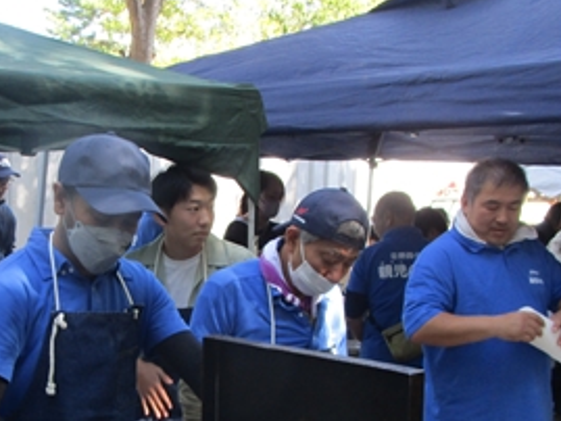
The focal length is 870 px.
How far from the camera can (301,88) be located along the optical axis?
4649mm

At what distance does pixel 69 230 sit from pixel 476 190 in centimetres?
164

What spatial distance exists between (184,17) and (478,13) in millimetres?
13227

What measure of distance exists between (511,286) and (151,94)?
1.56 meters

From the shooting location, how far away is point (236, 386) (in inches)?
75.0

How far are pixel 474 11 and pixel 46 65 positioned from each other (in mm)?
2368

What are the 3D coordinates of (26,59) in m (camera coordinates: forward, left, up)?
(3.33, 0.98, 0.58)

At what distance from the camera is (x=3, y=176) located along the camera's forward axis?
240 inches

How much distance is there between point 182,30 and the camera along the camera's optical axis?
17.4 m

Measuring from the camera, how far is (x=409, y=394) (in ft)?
5.23

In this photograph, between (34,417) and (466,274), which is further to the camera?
(466,274)

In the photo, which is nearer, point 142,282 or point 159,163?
point 142,282

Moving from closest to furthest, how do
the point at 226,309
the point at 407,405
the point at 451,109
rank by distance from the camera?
1. the point at 407,405
2. the point at 226,309
3. the point at 451,109

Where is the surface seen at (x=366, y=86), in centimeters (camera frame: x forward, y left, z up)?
(438, -39, 58)

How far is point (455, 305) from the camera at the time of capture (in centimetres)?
315

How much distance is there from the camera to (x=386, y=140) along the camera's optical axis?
7434 mm

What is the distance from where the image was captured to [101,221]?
200 centimetres

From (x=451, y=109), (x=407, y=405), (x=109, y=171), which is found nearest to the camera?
(x=407, y=405)

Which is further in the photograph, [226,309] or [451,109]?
[451,109]

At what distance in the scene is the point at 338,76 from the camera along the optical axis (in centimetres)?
461

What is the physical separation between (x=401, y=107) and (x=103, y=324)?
251 centimetres

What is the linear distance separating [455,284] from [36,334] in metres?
1.66

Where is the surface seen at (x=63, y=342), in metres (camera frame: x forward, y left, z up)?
(2.01, 0.51, -0.31)
